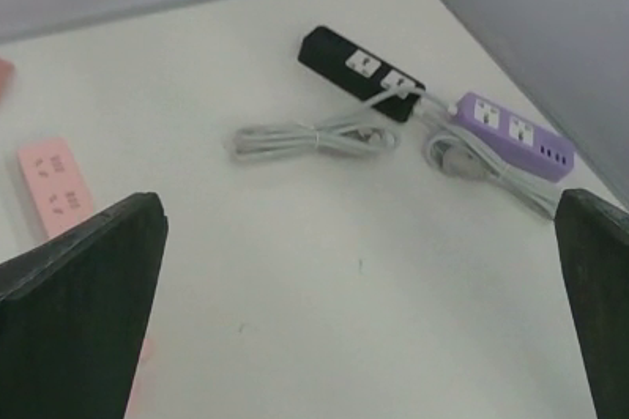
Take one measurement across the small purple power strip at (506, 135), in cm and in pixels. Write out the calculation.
Actual size ≈ 16.2 cm
Opposite edges: (455, 109), (572, 169)
Size in pixels = √((572 − 455)² + (169 − 109)²) = 131 px
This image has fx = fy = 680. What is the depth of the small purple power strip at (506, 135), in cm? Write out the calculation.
Distance = focal length × actual size / size in pixels = 680 × 16.2 / 131 = 84.1 cm
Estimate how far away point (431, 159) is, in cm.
80.0
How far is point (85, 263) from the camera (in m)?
0.105
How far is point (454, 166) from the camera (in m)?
0.786
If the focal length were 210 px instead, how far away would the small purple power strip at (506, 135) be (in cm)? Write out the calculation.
Distance = focal length × actual size / size in pixels = 210 × 16.2 / 131 = 26.0 cm
